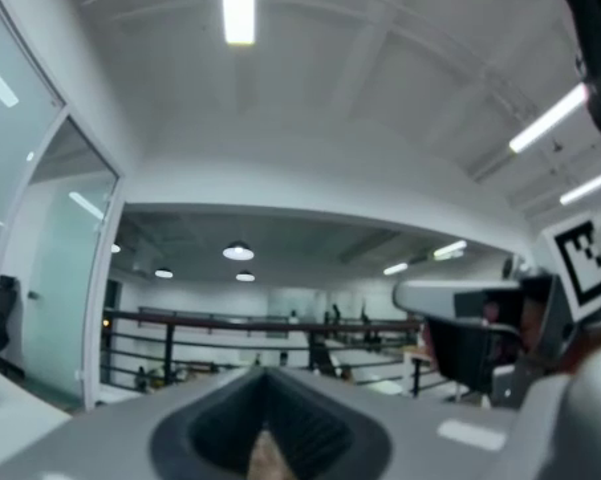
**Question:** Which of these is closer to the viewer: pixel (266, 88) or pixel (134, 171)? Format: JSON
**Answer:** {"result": "pixel (134, 171)"}

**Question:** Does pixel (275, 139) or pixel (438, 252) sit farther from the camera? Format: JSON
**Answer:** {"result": "pixel (438, 252)"}

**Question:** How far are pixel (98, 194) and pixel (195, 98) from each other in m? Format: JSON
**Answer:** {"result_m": 1.68}

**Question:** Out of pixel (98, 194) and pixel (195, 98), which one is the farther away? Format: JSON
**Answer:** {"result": "pixel (195, 98)"}

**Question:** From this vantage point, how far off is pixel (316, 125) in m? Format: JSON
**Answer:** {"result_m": 2.64}

